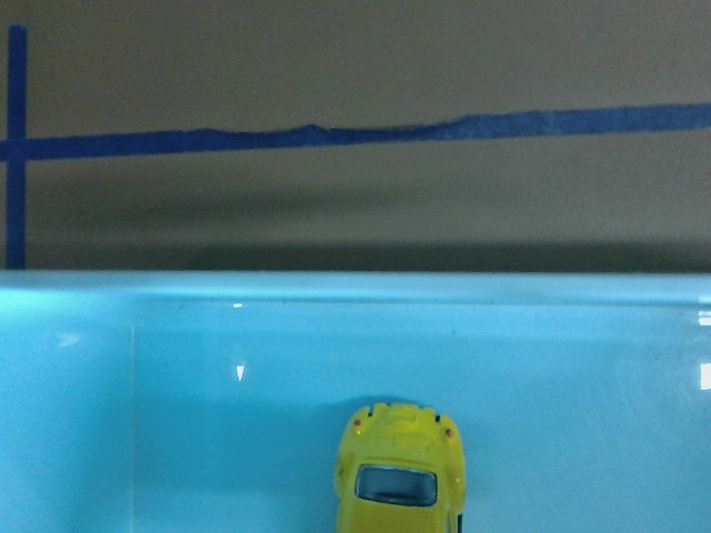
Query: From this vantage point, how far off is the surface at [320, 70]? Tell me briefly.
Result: Roughly 217 mm.
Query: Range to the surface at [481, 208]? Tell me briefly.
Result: Somewhere near 204 mm.
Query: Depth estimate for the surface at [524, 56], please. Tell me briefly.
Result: Roughly 203 mm.
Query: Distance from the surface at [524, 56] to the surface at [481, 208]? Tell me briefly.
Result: About 62 mm apart.
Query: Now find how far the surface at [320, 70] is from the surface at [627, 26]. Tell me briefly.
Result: 121 mm
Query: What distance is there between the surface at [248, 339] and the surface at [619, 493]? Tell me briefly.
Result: Around 156 mm.
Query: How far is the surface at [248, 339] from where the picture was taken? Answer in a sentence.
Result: The camera is 217 mm from the surface at [248, 339].
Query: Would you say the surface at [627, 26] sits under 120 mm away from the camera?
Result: No
